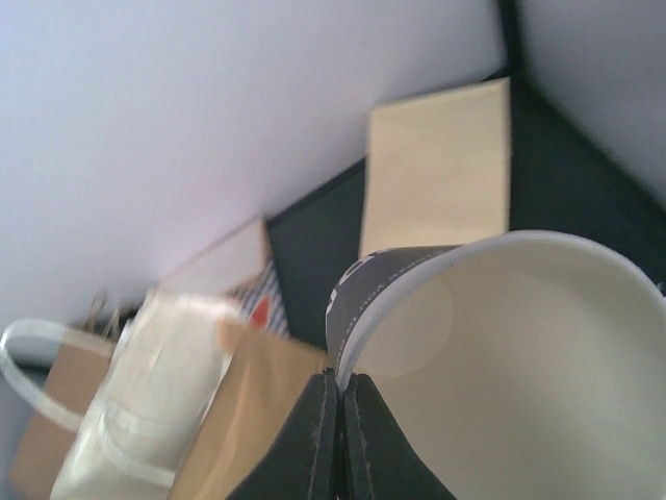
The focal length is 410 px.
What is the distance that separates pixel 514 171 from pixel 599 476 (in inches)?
21.08

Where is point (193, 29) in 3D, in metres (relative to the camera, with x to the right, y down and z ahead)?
(-0.166, -0.271, 0.493)

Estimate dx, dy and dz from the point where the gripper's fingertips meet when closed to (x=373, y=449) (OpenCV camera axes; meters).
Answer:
(0.004, -0.003, -0.033)

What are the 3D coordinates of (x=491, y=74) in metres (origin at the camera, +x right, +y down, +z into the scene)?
(0.275, -0.298, 0.682)

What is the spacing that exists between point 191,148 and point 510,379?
0.598 m

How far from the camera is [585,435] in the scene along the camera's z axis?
0.365ft

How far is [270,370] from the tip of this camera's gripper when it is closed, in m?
0.349

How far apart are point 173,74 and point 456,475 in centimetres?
55.8

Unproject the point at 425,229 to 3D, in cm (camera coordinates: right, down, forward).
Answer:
(13.8, -3.1, 58.5)

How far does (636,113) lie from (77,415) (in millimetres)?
1006

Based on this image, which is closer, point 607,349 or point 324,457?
point 324,457

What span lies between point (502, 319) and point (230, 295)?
0.638 metres

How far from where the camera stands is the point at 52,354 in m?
0.968

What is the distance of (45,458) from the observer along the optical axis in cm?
77.5

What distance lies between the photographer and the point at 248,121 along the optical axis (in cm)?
62.2

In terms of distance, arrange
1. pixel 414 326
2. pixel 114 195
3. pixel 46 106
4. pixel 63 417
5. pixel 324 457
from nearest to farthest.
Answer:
pixel 324 457 → pixel 414 326 → pixel 46 106 → pixel 114 195 → pixel 63 417

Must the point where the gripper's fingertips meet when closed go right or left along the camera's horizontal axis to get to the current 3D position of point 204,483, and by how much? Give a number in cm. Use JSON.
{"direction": "left", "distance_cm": 11.5}

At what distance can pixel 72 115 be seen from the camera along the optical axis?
531 mm

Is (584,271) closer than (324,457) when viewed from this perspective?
No

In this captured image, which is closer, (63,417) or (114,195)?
(114,195)

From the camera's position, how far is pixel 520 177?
22.29 inches

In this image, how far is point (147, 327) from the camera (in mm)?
425

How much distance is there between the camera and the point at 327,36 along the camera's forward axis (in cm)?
55.2

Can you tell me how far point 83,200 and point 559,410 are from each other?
2.329 ft

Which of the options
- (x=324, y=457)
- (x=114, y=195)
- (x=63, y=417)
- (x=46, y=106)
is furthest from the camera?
(x=63, y=417)

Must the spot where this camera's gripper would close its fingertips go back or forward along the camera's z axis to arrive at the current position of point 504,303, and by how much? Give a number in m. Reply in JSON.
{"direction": "forward", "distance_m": 0.044}

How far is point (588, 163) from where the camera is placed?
52.9 cm
